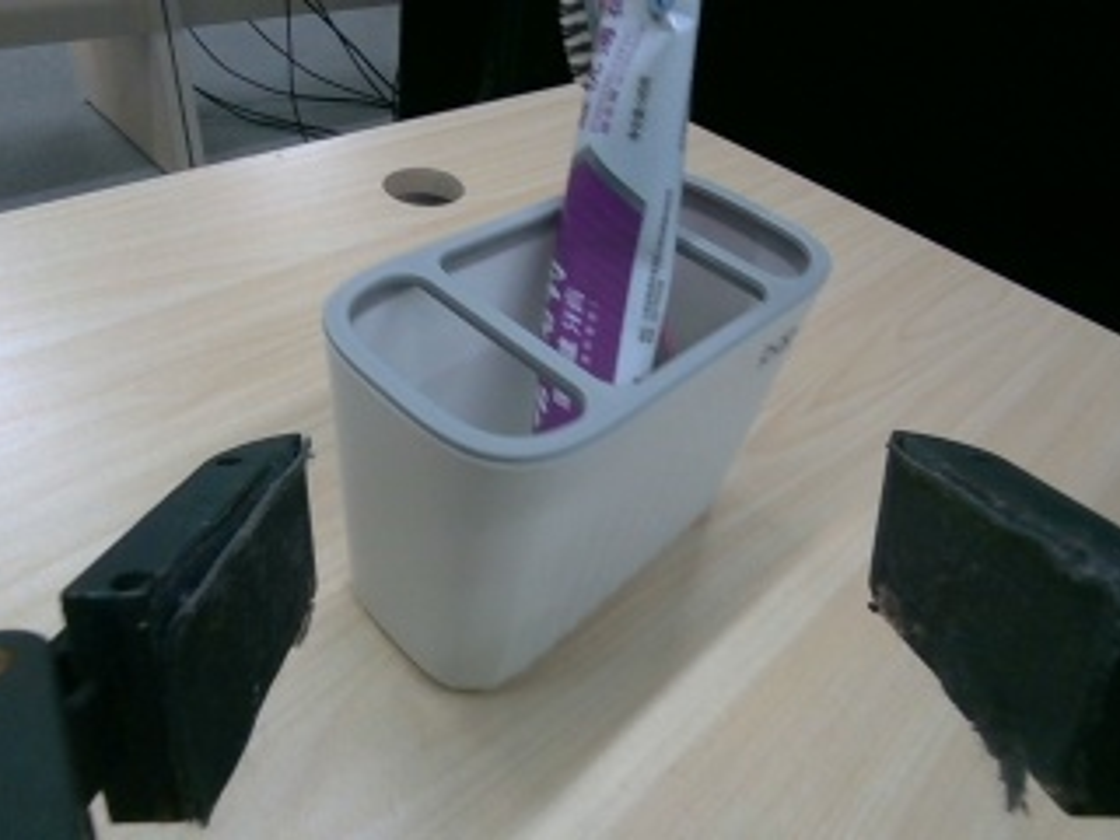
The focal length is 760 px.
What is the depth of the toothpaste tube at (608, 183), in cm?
21.6
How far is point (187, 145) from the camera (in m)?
1.563
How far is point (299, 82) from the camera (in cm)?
196.0
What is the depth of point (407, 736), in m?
0.223
